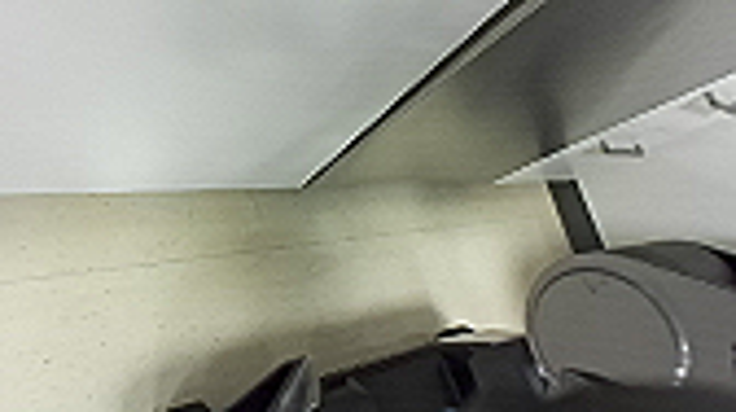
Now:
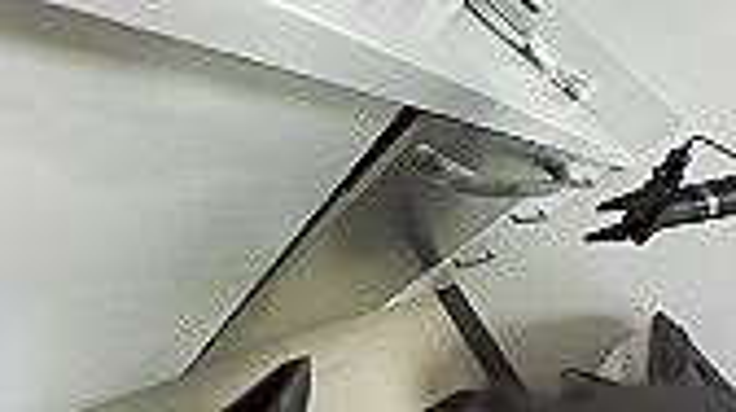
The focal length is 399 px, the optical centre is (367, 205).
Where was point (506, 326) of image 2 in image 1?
[624, 235]
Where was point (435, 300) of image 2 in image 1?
[545, 191]
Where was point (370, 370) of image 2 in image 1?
[469, 240]
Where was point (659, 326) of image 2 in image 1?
out of view
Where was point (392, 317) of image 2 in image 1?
[496, 197]
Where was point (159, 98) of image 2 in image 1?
out of view
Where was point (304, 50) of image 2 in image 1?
out of view
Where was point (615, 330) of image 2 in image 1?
out of view
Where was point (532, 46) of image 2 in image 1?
out of view
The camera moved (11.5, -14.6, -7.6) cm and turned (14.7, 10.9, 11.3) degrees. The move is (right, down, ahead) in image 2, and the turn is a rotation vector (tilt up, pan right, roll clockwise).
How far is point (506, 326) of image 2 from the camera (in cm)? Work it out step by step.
In image 1: (624, 235)
Lens distortion: small
With the camera's turn undone = (624, 235) rotated by (-14.7, -10.9, -11.3) degrees = (545, 292)
Parallax in x = 545 - 506 = 39 px
Pixels from centre = 545 - 367 = 178 px
Depth = (focal length × move right - pixels from centre × move ahead) / parallax = (399 × 11.5 - 178 × (-7.6)) / 39 = (4588.5 - (-1352.8)) / 39 = 5941.3 / 39 = 152.3 cm
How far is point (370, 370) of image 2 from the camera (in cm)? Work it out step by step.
In image 1: (469, 240)
Lens distortion: small
With the camera's turn undone = (469, 240) rotated by (-14.7, -10.9, -11.3) degrees = (409, 330)
Parallax in y = 330 - 370 = -40 px
Pixels from centre = 330 - 205 = 125 px
Depth = (focal length × move down - pixels from centre × move ahead) / parallax = (399 × (-14.6) - 125 × (-7.6)) / (-40) = (-5825.4 - (-950)) / (-40) = -4875.4 / (-40) = 121.9 cm
